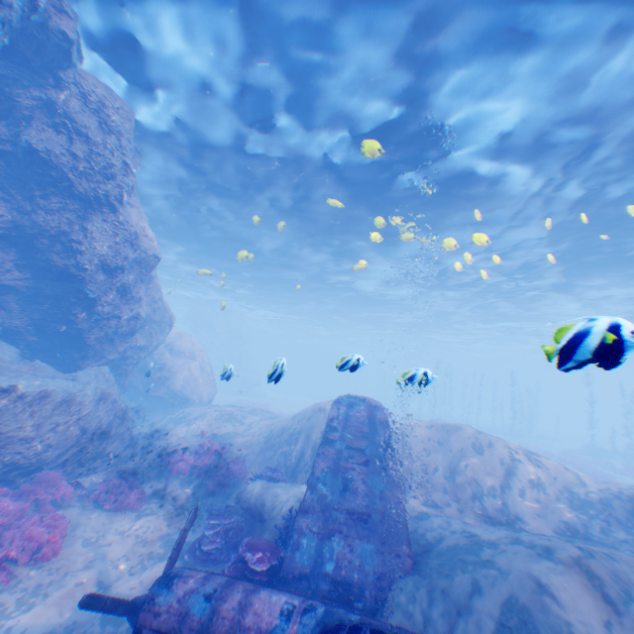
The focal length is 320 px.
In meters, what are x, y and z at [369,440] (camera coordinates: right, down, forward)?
(1.51, 3.51, 9.02)

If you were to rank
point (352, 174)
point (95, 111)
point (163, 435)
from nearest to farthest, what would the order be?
point (95, 111) < point (352, 174) < point (163, 435)

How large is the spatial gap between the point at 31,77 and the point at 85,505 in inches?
471

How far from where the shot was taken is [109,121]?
9.78 m

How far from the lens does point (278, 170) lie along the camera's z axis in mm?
13531

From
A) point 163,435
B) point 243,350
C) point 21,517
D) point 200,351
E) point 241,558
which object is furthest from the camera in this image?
point 243,350

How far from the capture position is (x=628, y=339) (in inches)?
107

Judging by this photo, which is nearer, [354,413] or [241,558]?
[241,558]

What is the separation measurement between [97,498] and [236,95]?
43.2 ft

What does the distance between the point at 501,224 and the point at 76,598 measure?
19543 mm

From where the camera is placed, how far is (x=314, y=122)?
10664 millimetres

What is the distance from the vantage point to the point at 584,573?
4859 millimetres

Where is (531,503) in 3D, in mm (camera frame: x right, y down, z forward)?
(5730, 4989, 8469)

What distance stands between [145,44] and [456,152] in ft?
33.1

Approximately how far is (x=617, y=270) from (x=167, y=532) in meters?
26.0

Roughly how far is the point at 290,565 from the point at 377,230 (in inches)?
612

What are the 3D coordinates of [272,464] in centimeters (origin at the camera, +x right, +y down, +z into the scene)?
(-166, 555, 1197)

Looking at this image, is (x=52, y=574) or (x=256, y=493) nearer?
(x=52, y=574)

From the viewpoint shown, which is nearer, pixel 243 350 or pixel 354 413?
pixel 354 413

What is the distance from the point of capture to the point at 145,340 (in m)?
15.4

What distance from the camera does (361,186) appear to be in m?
13.9

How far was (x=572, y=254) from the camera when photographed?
17.6m

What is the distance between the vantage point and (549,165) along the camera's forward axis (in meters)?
11.3
